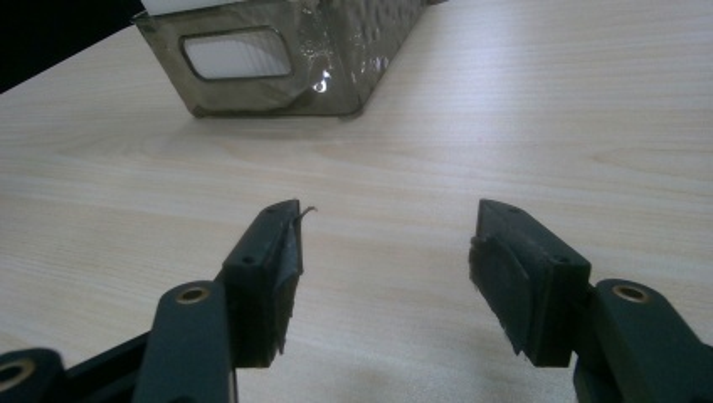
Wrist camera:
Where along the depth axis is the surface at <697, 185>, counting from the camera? 159 mm.
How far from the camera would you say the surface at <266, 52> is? 242 mm.
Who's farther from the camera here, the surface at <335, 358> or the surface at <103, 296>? The surface at <103, 296>.
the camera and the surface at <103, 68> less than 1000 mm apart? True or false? True.
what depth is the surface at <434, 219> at 177 mm.
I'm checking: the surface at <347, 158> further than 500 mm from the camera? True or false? False.
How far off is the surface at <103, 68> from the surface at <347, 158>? 454 mm.
